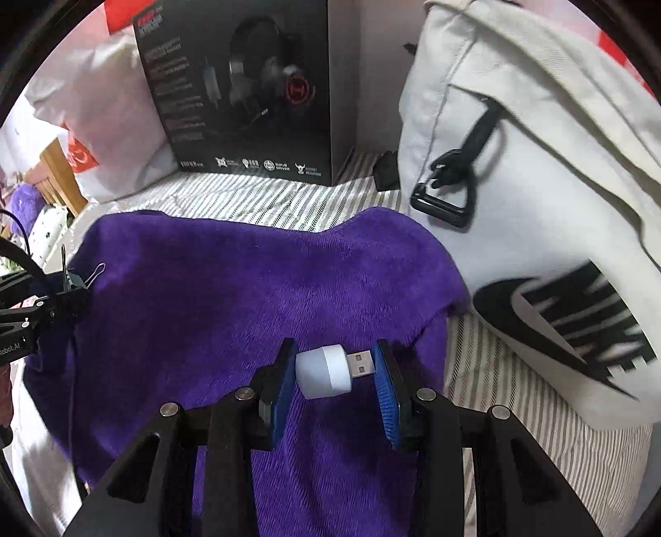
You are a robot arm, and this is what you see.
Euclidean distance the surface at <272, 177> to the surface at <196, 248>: 11.8 centimetres.
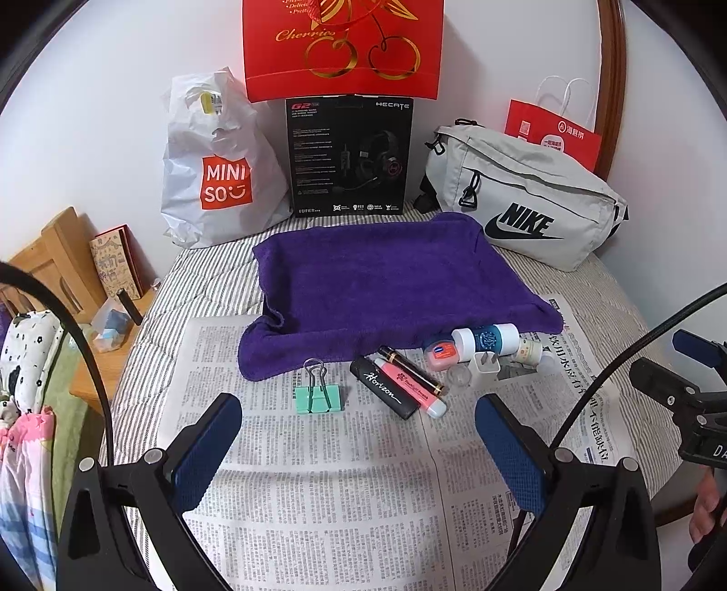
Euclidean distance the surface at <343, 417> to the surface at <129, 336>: 62.0 centimetres.
